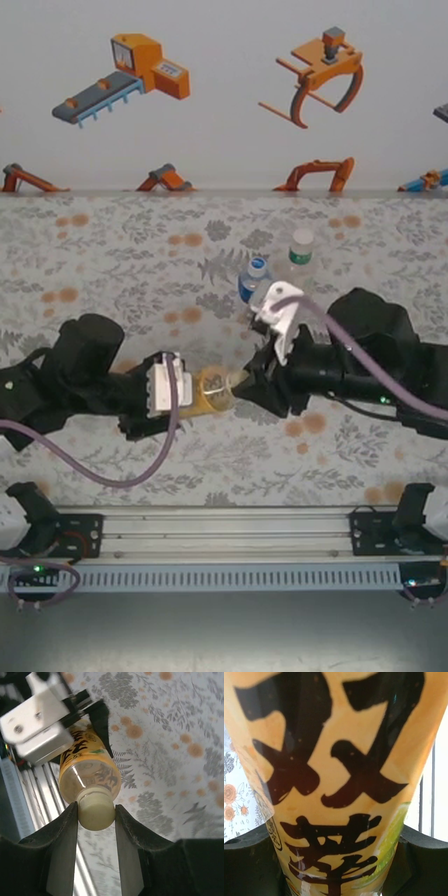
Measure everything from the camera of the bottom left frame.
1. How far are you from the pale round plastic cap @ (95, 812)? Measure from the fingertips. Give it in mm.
11 mm
